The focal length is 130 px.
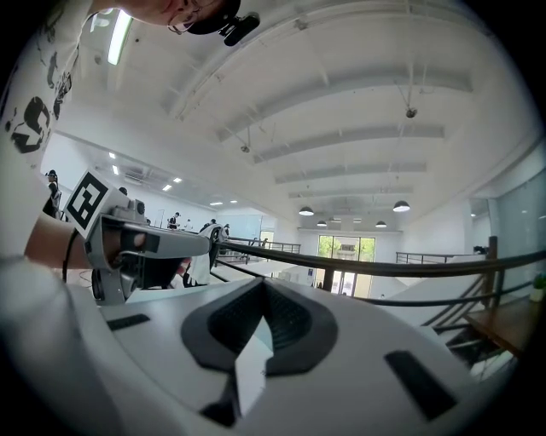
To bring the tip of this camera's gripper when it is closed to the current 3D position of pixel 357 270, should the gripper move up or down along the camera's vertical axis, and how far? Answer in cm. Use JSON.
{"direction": "down", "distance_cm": 25.3}

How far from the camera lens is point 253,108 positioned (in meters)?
2.24

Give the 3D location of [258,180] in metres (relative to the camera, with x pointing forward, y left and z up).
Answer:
(4.639, 0.347, 1.322)

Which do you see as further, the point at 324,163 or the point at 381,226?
the point at 381,226

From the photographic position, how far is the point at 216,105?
2115mm

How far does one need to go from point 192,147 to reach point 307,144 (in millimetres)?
3006

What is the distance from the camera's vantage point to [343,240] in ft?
17.92

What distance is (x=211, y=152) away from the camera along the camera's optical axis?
3094 millimetres

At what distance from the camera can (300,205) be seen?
21.348 feet

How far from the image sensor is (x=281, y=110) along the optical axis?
82.39 inches

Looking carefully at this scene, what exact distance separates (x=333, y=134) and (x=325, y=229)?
429.5cm

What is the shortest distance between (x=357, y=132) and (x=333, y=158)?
1.16 meters

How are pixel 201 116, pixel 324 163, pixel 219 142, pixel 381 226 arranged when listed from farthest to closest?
pixel 381 226 > pixel 324 163 > pixel 219 142 > pixel 201 116

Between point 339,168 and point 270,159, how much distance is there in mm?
2420

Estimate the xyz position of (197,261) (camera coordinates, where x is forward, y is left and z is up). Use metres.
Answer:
(0.945, 0.569, -0.361)

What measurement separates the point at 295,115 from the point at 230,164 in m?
2.23

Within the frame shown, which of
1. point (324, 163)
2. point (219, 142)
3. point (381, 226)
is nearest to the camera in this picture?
point (219, 142)

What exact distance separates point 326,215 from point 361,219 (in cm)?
167.9

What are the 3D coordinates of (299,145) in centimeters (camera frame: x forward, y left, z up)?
(334.0, -92.3, 204.5)

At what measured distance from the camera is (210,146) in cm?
305.3

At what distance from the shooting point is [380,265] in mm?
554

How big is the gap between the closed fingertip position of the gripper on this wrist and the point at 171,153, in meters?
3.35

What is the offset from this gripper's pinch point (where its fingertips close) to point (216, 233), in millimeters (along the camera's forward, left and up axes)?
(952, 432, -93)

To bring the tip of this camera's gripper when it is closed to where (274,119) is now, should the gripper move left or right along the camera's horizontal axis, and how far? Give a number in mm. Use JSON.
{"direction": "right", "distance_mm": 167}

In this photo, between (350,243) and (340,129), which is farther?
(350,243)

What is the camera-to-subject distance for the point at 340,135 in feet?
8.91
